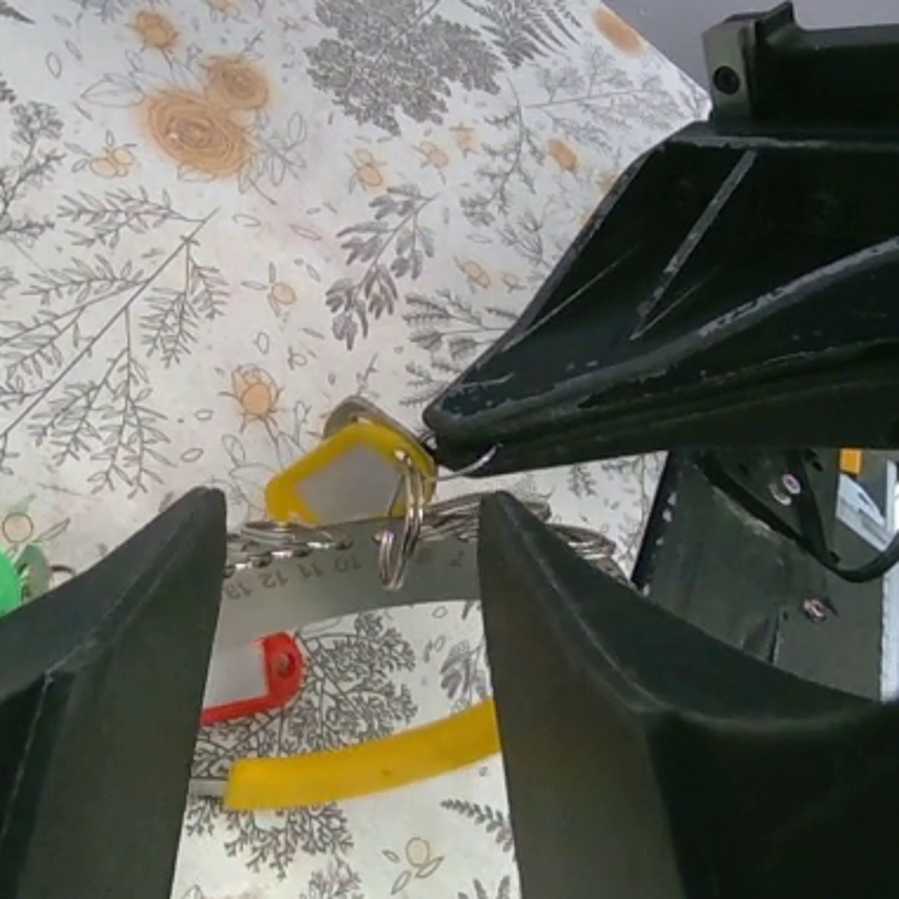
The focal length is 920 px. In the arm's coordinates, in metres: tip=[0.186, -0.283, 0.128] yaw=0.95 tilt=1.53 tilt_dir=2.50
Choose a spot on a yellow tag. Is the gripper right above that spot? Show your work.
Yellow tag: at (345, 480)
Where the gripper would land: (240, 606)
Gap right in the picture ≈ 0.012 m
Gap up in the picture ≈ 0.022 m
Picture right, in the arm's axes = (cos(yaw), sin(yaw)) = (cos(0.95), sin(0.95)) = (0.582, 0.813)
Picture up, in the arm's axes = (-sin(yaw), cos(yaw)) = (-0.813, 0.582)
Move = gap right · picture right + gap up · picture up = 0.012 · (0.582, 0.813) + 0.022 · (-0.813, 0.582) = (-0.011, 0.023) m
Target = tip + move = (0.186, -0.283) + (-0.011, 0.023) = (0.175, -0.260) m
Distance to move = √((-0.011)² + 0.023²) = 0.025 m
Lined up (within 0.02 m)? 0.025 ≥ 0.02, so no
